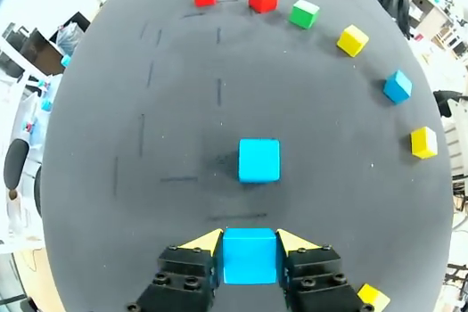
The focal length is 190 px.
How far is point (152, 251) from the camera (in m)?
0.150
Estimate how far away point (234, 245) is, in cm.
10.0
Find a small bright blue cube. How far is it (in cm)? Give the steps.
Location: (259, 154)
Endpoints: (259, 138), (259, 182)
Span in pixels = 182 - 138 = 44 px
True span ≈ 3.3 cm
Depth = focal length · true span / span in pixels = 190 · 3.3 / 44 = 14.2 cm
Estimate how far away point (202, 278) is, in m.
0.064
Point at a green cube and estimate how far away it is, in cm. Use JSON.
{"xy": [305, 12], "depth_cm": 17.9}
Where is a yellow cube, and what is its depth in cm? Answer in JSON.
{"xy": [352, 40], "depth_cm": 17.9}
